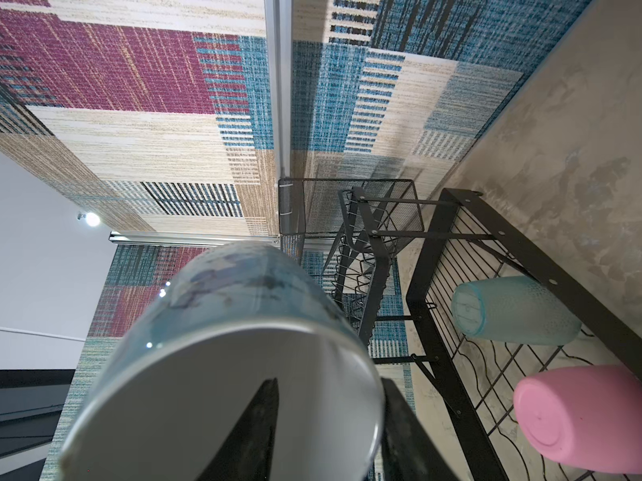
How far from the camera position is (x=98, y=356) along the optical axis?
781 mm

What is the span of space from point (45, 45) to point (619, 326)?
0.757 metres

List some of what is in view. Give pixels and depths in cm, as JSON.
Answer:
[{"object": "grey-teal cup", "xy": [517, 309], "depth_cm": 29.7}]

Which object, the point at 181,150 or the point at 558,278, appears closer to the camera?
the point at 558,278

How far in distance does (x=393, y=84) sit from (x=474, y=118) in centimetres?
17.9

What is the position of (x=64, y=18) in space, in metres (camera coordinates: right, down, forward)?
(-0.328, -0.266, 0.351)

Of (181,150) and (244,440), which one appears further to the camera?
(181,150)

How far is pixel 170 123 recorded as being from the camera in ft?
1.636

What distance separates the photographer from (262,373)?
0.446ft

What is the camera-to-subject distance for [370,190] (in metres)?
0.679

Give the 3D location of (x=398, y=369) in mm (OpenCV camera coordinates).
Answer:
(249, 383, 864)

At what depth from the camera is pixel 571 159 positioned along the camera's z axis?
0.337 metres

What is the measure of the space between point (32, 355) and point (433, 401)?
2.349 meters

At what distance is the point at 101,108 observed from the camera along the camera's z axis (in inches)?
18.19

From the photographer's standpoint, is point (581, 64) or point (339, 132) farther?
point (339, 132)

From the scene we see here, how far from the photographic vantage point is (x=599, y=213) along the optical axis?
303 mm

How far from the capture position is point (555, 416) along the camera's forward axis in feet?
0.728

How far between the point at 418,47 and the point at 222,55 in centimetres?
29.3
